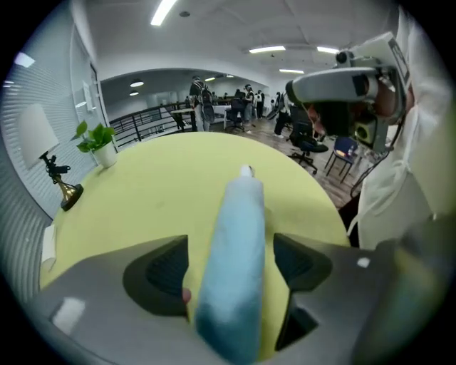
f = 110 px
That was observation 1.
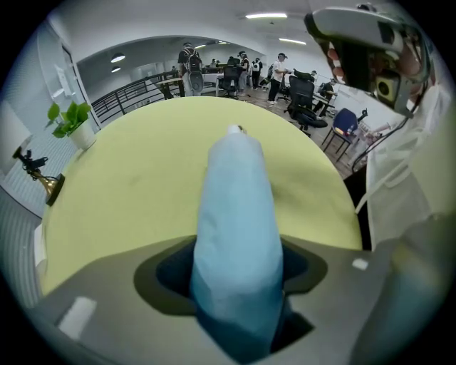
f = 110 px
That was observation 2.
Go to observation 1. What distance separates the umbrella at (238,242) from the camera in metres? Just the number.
0.109
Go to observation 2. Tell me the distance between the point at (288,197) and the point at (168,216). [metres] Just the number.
0.161
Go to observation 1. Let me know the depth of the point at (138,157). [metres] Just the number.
0.371
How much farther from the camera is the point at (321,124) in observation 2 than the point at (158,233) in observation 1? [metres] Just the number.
0.935
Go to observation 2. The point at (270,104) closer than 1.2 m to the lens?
No.
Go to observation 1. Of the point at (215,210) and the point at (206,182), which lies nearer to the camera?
point at (215,210)
